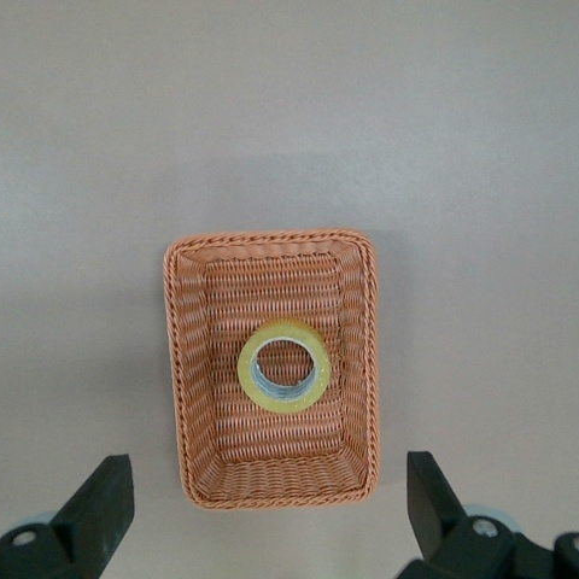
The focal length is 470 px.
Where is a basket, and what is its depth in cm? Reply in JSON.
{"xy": [274, 473], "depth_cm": 61.1}
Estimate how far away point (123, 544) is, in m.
0.64
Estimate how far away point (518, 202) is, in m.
0.58
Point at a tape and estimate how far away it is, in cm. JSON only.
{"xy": [284, 405], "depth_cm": 56.9}
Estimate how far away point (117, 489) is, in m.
0.14
